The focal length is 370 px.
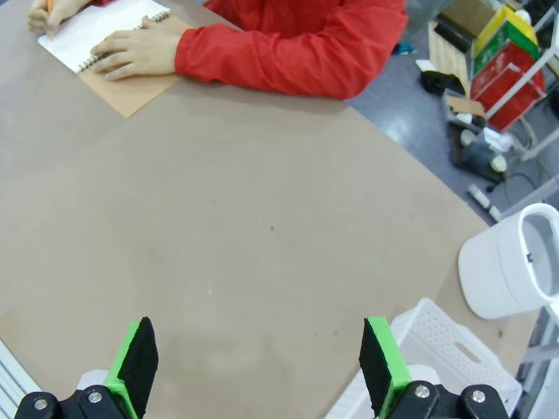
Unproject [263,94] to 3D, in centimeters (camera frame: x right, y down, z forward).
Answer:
(-2.4, -17.8, 55.0)

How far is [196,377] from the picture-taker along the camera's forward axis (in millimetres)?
378

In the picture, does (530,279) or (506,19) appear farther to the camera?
(506,19)

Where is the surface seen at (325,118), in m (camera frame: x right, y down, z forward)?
(0.072, -0.141, 0.556)

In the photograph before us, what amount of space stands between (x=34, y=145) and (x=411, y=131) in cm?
173.8

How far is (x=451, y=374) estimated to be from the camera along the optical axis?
431 mm

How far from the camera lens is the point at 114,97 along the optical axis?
496 mm

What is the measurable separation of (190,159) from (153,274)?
6.40 inches

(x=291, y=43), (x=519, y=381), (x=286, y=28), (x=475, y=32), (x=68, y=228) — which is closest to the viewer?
(x=68, y=228)

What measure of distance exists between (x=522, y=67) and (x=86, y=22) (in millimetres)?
2062

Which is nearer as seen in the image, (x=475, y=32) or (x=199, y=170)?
(x=199, y=170)

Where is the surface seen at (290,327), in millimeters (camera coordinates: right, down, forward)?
(14, 140, 422)

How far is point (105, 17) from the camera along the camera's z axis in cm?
55.3

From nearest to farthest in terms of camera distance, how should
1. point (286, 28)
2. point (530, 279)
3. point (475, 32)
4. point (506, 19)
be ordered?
point (530, 279)
point (286, 28)
point (506, 19)
point (475, 32)

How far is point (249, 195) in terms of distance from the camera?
1.568 feet

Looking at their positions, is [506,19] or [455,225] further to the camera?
[506,19]

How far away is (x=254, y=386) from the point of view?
38.7 cm

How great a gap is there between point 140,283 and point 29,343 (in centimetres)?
16.2

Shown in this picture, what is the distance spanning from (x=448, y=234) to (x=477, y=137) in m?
1.411

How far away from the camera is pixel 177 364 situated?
0.378m

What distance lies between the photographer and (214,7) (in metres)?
0.795

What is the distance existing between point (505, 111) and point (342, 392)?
2.021 meters

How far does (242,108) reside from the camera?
1.741 feet
